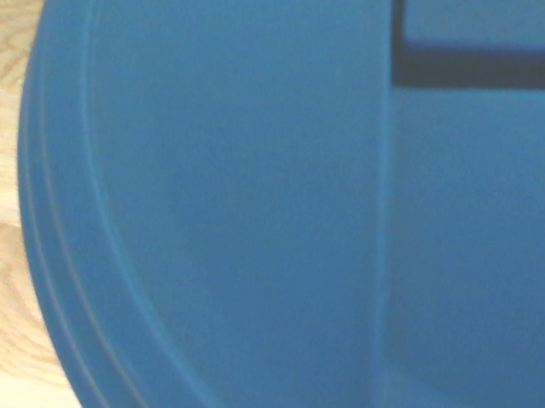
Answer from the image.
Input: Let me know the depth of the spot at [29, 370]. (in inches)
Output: Around 11.9 in.
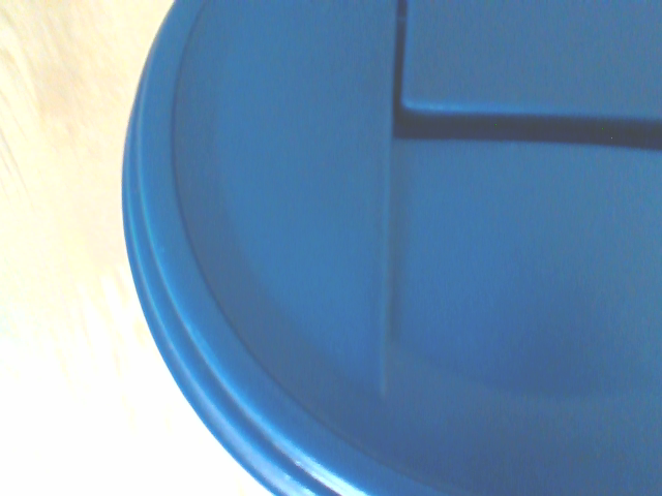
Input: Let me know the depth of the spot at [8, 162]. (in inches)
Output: Around 11.8 in.
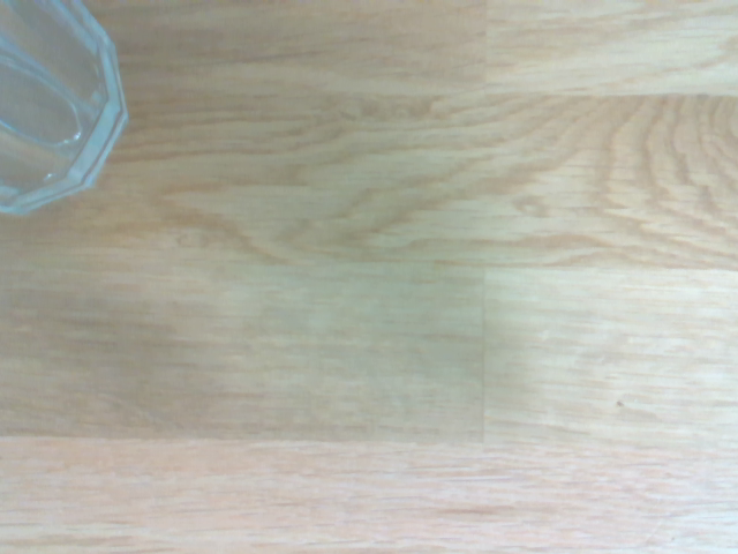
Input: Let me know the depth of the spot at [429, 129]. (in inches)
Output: Around 8.3 in.
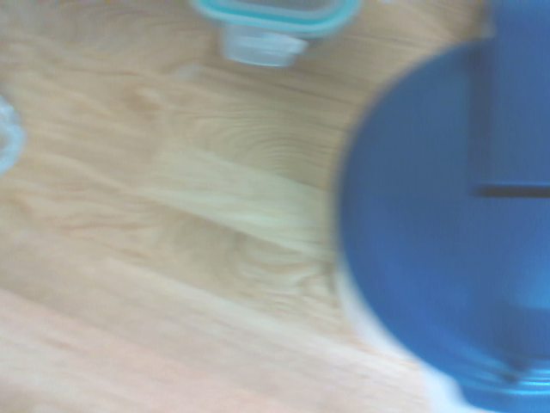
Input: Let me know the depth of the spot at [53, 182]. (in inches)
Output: Around 16.3 in.
